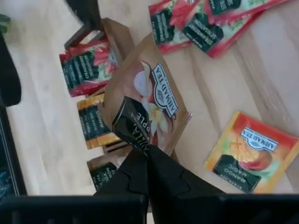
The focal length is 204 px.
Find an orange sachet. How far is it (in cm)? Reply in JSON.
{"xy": [254, 153], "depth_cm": 21.0}
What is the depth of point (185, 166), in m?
0.26
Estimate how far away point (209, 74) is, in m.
0.23
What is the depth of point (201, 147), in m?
0.25
